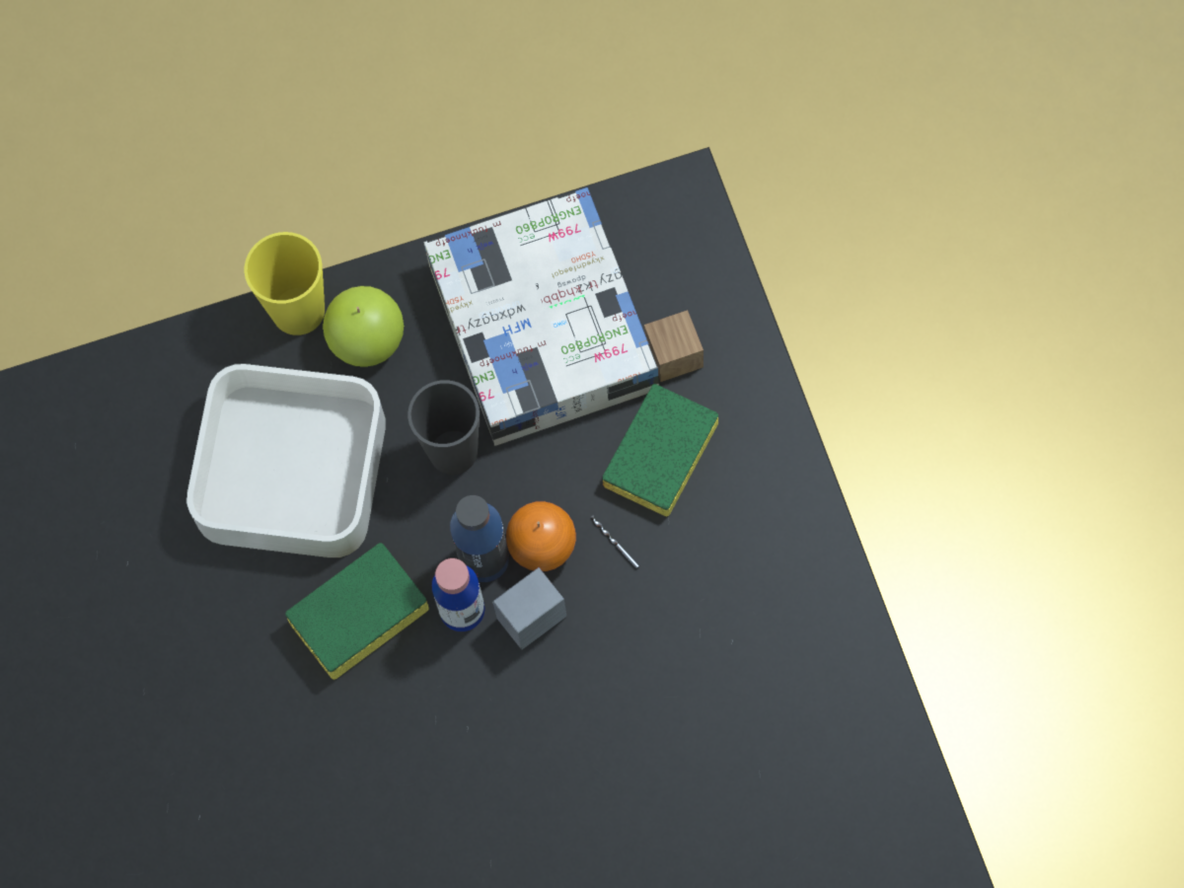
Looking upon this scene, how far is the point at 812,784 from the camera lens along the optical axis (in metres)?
2.57

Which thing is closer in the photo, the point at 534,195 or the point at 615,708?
the point at 615,708

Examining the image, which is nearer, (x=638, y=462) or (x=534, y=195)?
(x=638, y=462)

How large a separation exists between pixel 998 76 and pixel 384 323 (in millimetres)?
1192

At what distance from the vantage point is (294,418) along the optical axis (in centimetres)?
271.5

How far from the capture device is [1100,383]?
3.40 m

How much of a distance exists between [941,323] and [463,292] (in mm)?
933

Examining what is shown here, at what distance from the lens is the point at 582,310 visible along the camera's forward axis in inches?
105.62

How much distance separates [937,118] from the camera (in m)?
3.54

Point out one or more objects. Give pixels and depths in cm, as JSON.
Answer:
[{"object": "sponge", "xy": [357, 611], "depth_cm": 261.3}]

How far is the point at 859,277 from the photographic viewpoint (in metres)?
3.47

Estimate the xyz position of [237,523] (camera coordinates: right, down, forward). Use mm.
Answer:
(-344, 77, 2679)

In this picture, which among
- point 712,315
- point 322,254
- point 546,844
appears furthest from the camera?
point 322,254

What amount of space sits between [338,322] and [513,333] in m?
0.17

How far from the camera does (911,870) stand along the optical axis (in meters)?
2.54

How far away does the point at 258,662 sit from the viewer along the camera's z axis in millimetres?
2633

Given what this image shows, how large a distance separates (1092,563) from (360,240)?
1.00 metres

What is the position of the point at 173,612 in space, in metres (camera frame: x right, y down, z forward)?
(-0.402, 0.161, 2.654)
